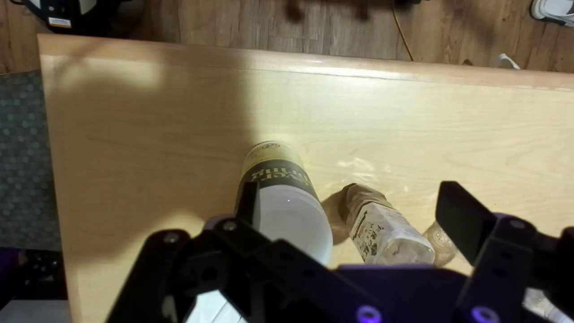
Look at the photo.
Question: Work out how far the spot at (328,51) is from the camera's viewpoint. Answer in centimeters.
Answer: 119.0 centimeters

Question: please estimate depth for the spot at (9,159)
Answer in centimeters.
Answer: 71.8 centimeters

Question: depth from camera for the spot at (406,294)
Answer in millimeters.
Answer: 86 millimeters

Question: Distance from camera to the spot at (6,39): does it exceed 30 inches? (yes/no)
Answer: yes

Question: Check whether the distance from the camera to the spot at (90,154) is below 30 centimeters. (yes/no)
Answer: no

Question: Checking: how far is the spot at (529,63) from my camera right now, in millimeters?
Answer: 1248 millimeters

